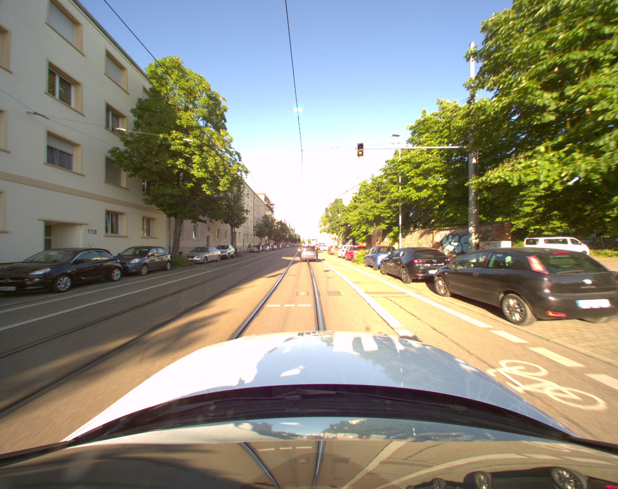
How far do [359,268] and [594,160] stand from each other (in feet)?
35.4

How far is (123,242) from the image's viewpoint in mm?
15132

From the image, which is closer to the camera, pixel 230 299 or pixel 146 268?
pixel 230 299

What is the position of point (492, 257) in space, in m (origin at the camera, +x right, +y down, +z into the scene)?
(4.11, 0.31, 5.29)

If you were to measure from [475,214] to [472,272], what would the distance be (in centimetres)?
900

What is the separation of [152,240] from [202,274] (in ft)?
29.4

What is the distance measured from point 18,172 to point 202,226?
17.8 metres

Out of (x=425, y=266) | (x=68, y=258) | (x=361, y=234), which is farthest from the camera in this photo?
(x=361, y=234)

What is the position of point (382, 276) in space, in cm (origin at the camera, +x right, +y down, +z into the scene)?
(336, 161, 1124)

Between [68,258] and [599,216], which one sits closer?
[599,216]

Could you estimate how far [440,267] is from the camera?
739cm

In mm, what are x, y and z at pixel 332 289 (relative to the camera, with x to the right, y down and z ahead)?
(651, 1542, 7807)

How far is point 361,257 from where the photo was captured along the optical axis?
18.2 m

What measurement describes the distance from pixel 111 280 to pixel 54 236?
5.46 m

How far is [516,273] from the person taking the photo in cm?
453

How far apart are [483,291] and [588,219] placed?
5815 millimetres

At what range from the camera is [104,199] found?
13.6 meters

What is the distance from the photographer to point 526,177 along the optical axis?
5.72 metres

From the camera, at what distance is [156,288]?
819cm

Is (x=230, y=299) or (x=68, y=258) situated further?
(x=68, y=258)

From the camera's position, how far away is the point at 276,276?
11177 mm

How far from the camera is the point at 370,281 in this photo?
9.74 meters

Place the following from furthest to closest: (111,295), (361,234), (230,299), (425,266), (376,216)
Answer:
(361,234)
(376,216)
(425,266)
(111,295)
(230,299)
